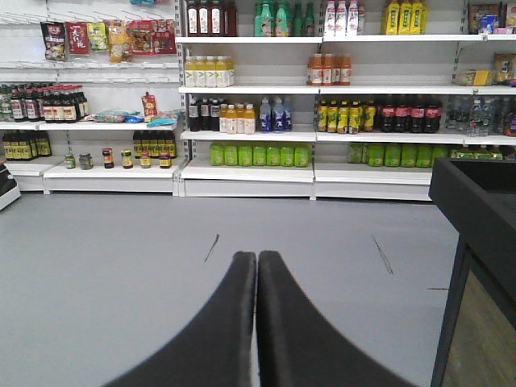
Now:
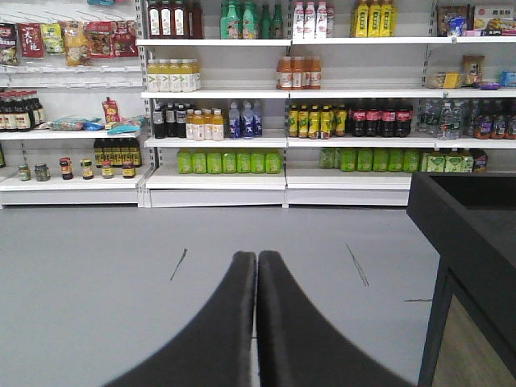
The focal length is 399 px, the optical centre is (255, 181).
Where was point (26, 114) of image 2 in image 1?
[72, 107]
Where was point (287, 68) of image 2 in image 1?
[318, 65]
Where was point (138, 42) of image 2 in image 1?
[177, 39]
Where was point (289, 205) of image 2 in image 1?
[317, 198]
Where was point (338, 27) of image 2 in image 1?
[368, 25]
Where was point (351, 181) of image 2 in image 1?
[379, 176]
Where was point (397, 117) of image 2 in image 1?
[426, 113]
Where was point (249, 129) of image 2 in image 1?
[279, 123]
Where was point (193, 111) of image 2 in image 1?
[227, 106]
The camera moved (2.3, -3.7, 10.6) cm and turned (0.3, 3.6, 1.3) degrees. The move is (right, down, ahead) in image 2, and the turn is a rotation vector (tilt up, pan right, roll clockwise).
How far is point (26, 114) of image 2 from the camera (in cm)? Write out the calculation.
In image 1: (72, 107)
Lens distortion: small
Without the rotation = (72, 107) rotated by (-0.3, -3.6, -1.3) degrees = (39, 111)
Disparity in x = 39 - 26 = 13 px
Pixels from centre = 39 - 255 = -216 px
Depth = (focal length * move right - pixels from centre * move ahead) / disparity = (399 * 2.3 - (-216) * 10.6) / 13 = (917.7 - (-2289.6)) / 13 = 3207.3 / 13 = 246.7 cm
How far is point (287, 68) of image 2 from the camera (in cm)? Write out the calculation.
In image 1: (318, 65)
Lens distortion: small
Without the rotation = (318, 65) rotated by (-0.3, -3.6, -1.3) degrees = (290, 67)
Disparity in x = 290 - 287 = 3 px, too small to triangulate
Depth ~ 246.2 cm
